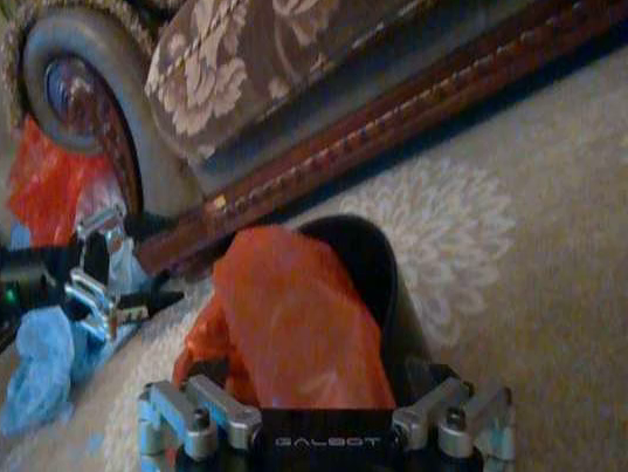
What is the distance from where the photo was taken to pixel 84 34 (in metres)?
0.79

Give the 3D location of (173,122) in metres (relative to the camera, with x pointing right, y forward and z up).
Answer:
(-0.289, 0.771, 0.174)

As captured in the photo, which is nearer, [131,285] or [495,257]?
[495,257]

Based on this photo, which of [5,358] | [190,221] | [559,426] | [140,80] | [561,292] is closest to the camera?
[559,426]

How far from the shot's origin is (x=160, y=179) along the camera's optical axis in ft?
3.04

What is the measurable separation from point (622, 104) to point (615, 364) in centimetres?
41.8

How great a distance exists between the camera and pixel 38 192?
1.05 meters

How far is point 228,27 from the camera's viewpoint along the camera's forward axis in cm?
68.8

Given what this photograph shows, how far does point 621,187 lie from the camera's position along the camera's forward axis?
22.86 inches

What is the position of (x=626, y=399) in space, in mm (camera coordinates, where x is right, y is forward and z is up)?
(325, 413, -128)

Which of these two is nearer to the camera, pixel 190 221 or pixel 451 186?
pixel 451 186

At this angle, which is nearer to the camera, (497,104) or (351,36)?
(351,36)

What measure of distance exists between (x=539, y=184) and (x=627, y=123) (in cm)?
15.0

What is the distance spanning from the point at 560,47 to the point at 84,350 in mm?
1253

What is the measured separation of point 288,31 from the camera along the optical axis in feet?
2.20

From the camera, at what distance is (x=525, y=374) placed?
18.84 inches

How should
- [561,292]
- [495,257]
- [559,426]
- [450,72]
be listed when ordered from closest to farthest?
[559,426] < [561,292] < [495,257] < [450,72]

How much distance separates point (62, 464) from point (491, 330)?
924 mm

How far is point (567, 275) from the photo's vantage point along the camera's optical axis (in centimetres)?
53.4

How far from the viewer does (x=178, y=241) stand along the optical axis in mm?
996

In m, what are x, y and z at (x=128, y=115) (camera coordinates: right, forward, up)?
(-0.431, 0.861, 0.209)

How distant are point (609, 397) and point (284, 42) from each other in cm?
59.2

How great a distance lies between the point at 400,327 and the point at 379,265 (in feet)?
0.26
